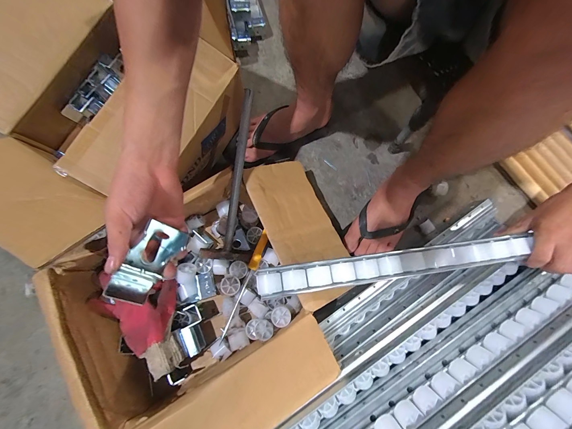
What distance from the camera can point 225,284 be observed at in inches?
18.03

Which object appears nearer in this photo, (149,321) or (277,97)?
(149,321)

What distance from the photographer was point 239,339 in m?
0.454

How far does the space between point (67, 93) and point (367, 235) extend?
2.090 ft

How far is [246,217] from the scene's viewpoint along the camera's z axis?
49.8cm

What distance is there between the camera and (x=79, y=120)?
20.83 inches

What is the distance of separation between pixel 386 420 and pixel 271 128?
55.5 cm

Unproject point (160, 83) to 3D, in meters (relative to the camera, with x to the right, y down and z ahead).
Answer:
(-0.133, -0.140, 0.269)

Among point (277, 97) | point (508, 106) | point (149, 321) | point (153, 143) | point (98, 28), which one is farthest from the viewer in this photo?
point (277, 97)

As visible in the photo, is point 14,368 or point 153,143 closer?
point 153,143

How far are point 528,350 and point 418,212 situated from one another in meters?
0.288

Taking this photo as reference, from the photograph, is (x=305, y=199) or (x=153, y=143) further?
(x=305, y=199)

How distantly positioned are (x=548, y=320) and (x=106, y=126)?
0.758m

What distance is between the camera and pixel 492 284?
47.6cm

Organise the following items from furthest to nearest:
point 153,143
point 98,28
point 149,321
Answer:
point 98,28
point 149,321
point 153,143

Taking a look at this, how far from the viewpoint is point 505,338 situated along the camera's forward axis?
1.300 feet

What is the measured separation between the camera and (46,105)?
45.9 cm

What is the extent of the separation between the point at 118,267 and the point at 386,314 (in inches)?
17.22

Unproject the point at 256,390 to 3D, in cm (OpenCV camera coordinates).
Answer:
(-4.3, 25.0, 36.0)

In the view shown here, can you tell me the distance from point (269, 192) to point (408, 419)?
1.313 feet

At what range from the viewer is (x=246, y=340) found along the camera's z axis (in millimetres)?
460

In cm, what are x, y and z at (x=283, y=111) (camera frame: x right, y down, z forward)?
(-0.6, -23.0, 56.4)

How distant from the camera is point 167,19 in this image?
0.253 metres
